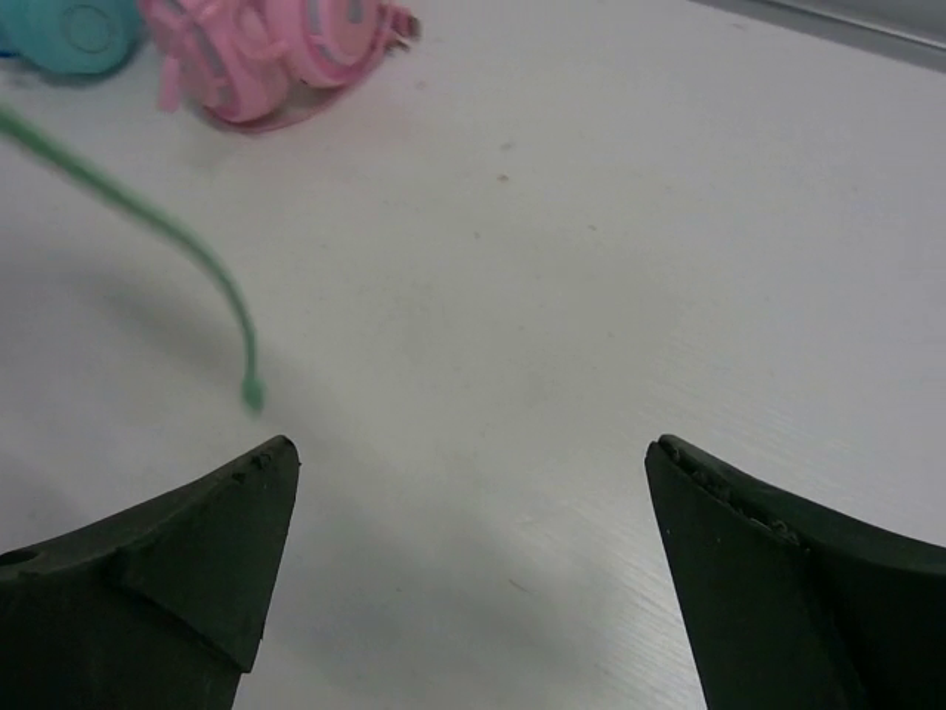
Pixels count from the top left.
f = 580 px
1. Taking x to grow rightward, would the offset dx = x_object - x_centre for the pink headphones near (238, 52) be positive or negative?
negative
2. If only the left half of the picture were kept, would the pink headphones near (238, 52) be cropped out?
no
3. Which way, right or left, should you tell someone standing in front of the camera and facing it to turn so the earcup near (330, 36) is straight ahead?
right
